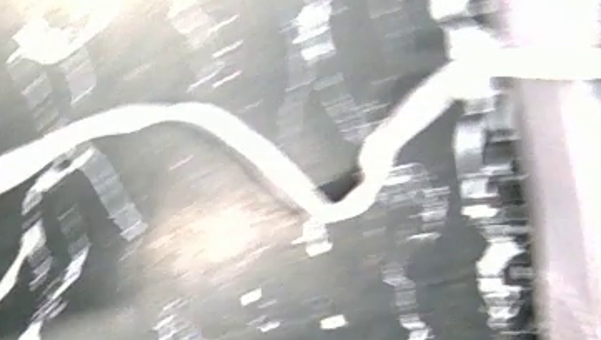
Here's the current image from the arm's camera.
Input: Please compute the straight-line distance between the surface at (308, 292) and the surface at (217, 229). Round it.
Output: About 4 cm
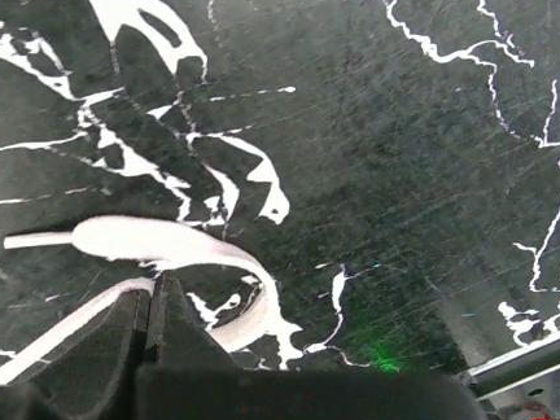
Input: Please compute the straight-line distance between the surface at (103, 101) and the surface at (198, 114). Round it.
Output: About 2 cm
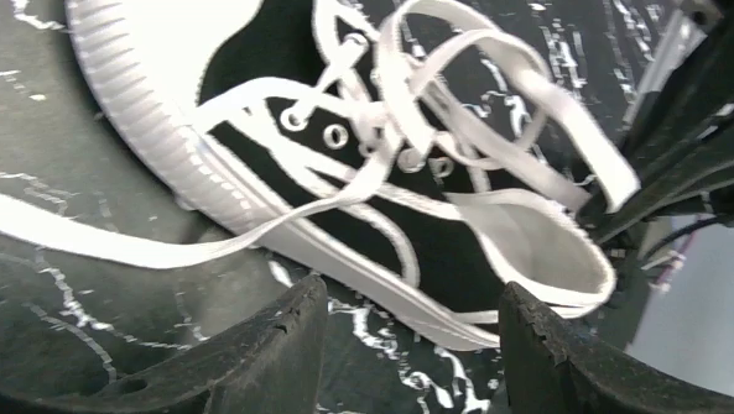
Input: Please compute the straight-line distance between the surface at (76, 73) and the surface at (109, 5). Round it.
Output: About 3 cm
